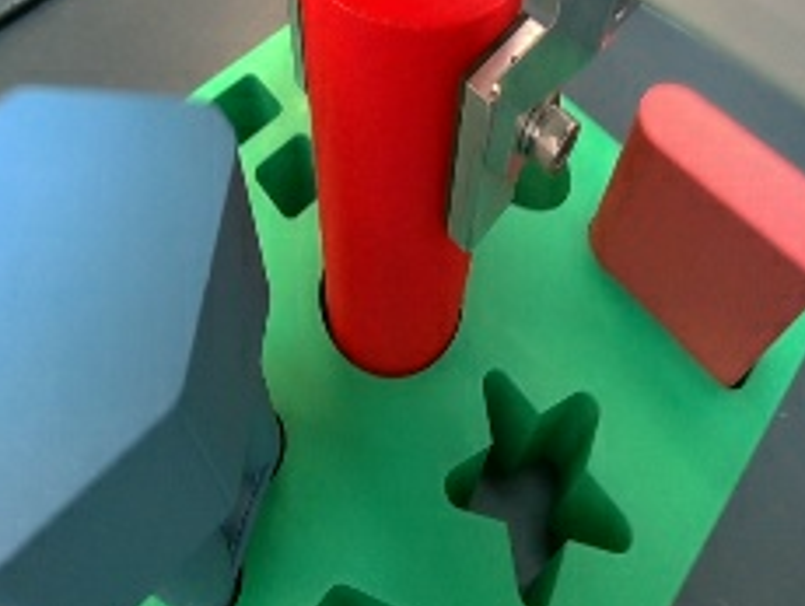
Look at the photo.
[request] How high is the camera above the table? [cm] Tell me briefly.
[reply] The camera is at 22.1 cm.
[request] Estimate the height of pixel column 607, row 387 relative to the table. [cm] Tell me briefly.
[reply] It's 5.0 cm up.
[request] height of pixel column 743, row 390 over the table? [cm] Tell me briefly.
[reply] Its height is 5.1 cm.
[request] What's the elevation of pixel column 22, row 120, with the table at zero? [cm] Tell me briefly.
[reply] It's 15.0 cm up.
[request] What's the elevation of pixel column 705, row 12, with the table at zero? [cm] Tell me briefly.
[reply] It's 17.9 cm up.
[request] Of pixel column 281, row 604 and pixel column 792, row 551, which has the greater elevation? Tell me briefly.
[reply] It's pixel column 281, row 604.
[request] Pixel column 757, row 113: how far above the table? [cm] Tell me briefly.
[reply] It's 0.0 cm up.
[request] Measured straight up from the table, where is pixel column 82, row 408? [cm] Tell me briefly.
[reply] It's 15.1 cm up.
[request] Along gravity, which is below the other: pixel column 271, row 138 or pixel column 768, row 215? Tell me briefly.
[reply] Pixel column 271, row 138 is lower.
